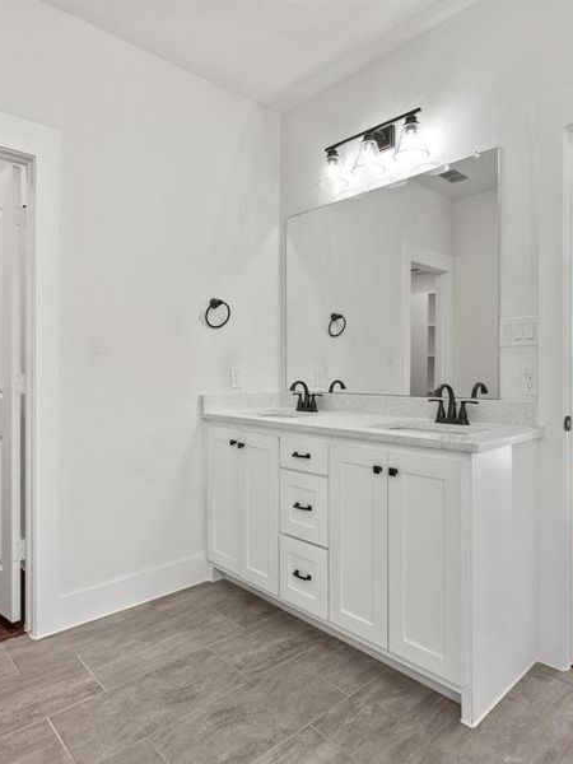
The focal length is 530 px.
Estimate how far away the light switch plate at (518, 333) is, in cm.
213.5
